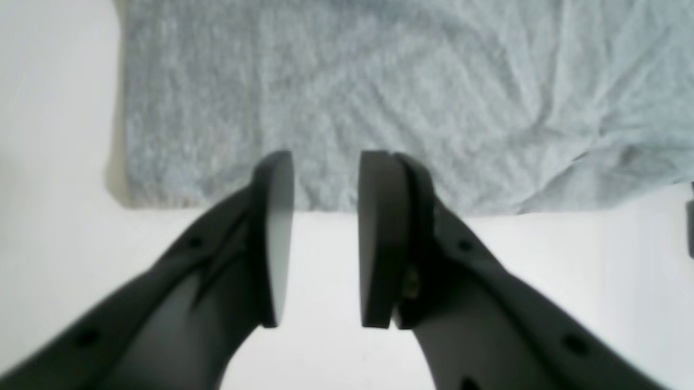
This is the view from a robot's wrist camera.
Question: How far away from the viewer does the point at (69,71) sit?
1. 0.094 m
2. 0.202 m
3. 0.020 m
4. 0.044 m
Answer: 2. 0.202 m

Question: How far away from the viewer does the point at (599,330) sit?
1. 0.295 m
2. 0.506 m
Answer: 1. 0.295 m

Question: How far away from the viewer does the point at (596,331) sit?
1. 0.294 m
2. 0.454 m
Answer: 1. 0.294 m

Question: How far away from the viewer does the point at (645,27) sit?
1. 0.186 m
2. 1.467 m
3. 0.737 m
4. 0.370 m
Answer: 4. 0.370 m

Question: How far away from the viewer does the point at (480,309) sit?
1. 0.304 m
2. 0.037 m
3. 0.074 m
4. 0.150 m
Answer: 3. 0.074 m

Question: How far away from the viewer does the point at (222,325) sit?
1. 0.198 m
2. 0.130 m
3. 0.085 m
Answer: 3. 0.085 m

